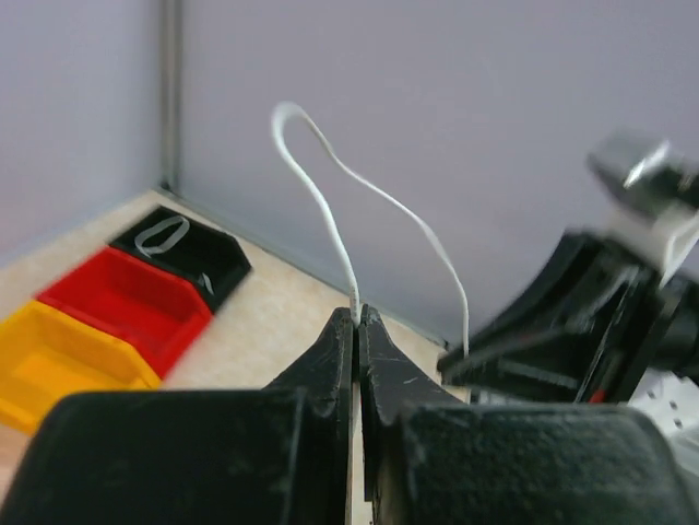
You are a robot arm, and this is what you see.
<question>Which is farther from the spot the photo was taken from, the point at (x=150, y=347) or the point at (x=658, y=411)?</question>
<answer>My answer is the point at (x=150, y=347).</answer>
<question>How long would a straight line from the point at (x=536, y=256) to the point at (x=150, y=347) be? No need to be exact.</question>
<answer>It's about 590 mm.</answer>
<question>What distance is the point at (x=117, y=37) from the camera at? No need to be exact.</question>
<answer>Roughly 636 mm from the viewpoint.</answer>
